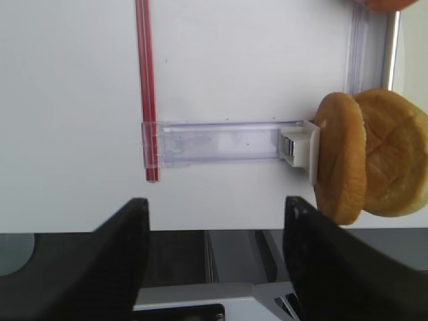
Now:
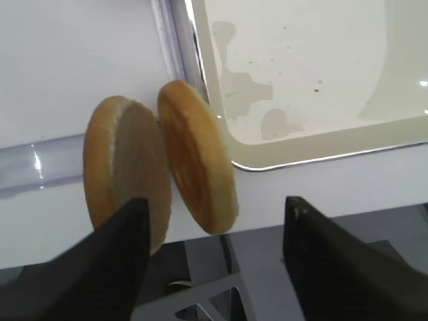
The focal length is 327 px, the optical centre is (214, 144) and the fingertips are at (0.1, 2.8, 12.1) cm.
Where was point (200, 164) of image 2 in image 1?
[422, 153]
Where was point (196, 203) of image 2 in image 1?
[383, 189]
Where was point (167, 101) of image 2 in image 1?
[377, 102]
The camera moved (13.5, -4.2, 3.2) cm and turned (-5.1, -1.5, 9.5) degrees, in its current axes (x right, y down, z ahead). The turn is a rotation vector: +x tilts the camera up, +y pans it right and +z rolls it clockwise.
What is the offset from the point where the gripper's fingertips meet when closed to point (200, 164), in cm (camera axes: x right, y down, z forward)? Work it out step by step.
Match in image 1: (422, 153)
Lens distortion: small
Without the rotation = (422, 153) rotated by (5.1, 1.5, -9.5) degrees = (432, 88)
Disparity in x = 432 − 200 = 232 px
Pixels from centre = 432 − 214 = 218 px
Depth = (focal length × move right − pixels from centre × move ahead) ÷ disparity = (327 × 13.5 − 218 × 3.2) ÷ 232 = (4414.5 − 697.6) ÷ 232 = 3716.9 ÷ 232 = 16.0 cm
Right of the camera = (x − centre x) × depth ÷ focal length = (200 − 214) × 16.0 ÷ 327 = -0.7 cm
Down from the camera = (y − centre y) × depth ÷ focal length = (164 − 144) × 16.0 ÷ 327 = 1.0 cm
From the fingertips = (right, down, depth) − fingertips = (-0.7, 1.0, 16.0) − (0.1, 2.8, 12.1) = (-0.8, -1.8, 3.9) cm
Would closing now pinch that exact spot? no
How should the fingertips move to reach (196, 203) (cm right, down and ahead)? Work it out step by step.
Match in image 1: (383, 189)
Lens distortion: small
Without the rotation = (383, 189) rotated by (5.1, 1.5, -9.5) degrees = (396, 131)
Disparity in x = 396 − 196 = 200 px
Pixels from centre = 396 − 214 = 182 px
Depth = (focal length × move right − pixels from centre × move ahead) ÷ disparity = (327 × 13.5 − 182 × 3.2) ÷ 200 = (4414.5 − 582.4) ÷ 200 = 3832.1 ÷ 200 = 19.2 cm
Right of the camera = (x − centre x) × depth ÷ focal length = (196 − 214) × 19.2 ÷ 327 = -1.1 cm
Down from the camera = (y − centre y) × depth ÷ focal length = (203 − 144) × 19.2 ÷ 327 = 3.5 cm
From the fingertips = (right, down, depth) − fingertips = (-1.1, 3.5, 19.2) − (0.1, 2.8, 12.1) = (-1.2, 0.7, 7.1) cm
Would closing now pinch that exact spot? no
